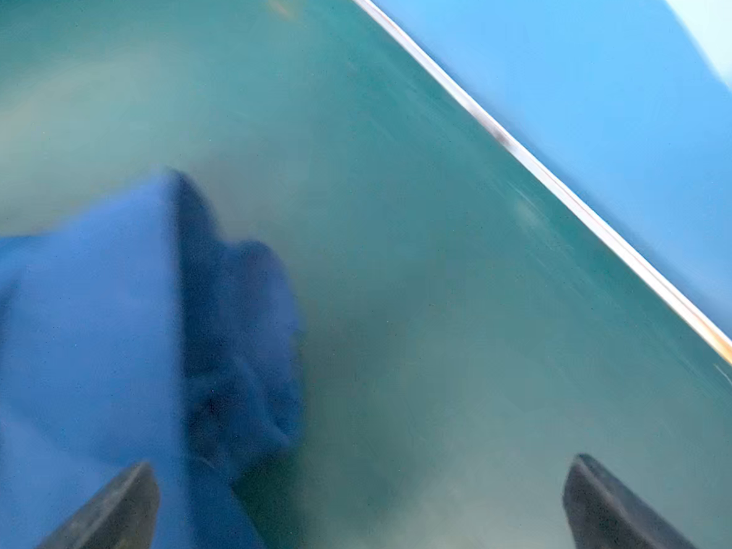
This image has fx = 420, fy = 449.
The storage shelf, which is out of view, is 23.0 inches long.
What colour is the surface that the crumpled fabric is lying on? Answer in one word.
Green
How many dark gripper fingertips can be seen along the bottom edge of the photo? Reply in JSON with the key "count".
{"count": 2}
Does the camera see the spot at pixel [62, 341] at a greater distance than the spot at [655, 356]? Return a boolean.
false
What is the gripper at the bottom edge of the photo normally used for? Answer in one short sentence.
It is used to grasp and pick things up.
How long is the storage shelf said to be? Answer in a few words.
23.0 inches long
